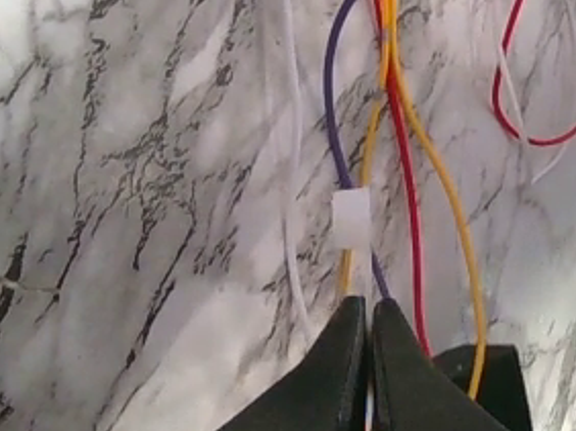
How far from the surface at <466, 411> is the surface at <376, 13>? 11.7 cm
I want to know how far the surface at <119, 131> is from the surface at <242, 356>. 5.3 cm
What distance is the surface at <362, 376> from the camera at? 11.0 cm
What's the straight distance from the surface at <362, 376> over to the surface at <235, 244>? 5.4 cm
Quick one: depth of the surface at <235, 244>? 15.7 cm
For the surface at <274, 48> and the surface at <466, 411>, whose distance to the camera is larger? the surface at <274, 48>
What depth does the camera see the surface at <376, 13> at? 18.4 cm
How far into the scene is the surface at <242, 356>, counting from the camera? 16.2 cm
